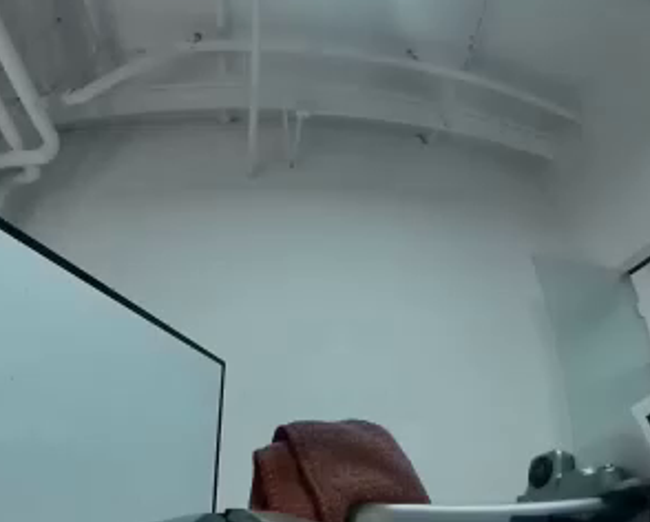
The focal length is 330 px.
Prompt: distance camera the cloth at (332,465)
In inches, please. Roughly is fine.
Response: Approximately 5 in.

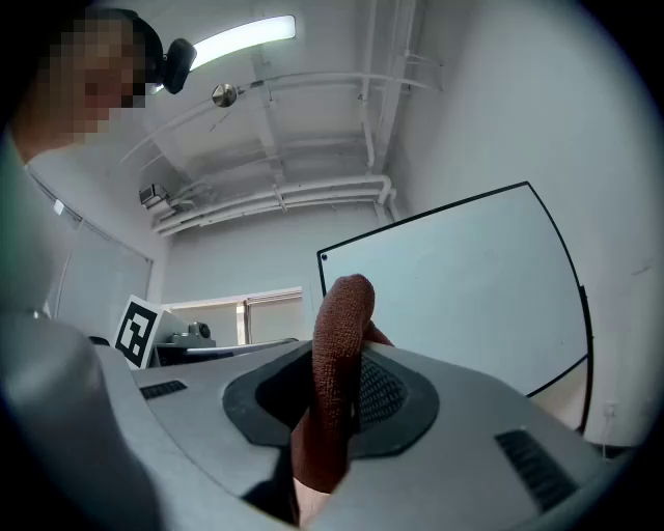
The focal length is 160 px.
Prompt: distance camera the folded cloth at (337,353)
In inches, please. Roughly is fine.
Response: Approximately 3 in.

